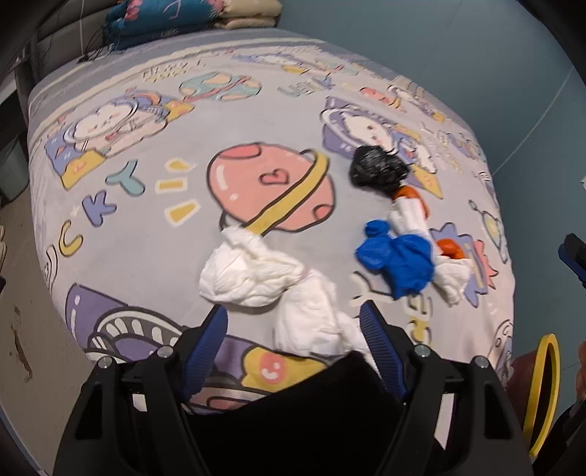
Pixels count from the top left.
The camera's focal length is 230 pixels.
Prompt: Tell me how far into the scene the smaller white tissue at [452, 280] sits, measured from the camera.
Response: I'd say 22.1 cm.

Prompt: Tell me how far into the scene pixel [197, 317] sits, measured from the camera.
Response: I'd say 15.7 cm.

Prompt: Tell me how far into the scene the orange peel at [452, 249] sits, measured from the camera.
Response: I'd say 23.9 cm.

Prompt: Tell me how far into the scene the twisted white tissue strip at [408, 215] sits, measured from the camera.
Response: I'd say 24.8 cm.

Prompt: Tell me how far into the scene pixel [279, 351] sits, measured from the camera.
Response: I'd say 16.0 cm.

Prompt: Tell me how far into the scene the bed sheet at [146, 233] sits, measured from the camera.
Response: I'd say 17.6 cm.

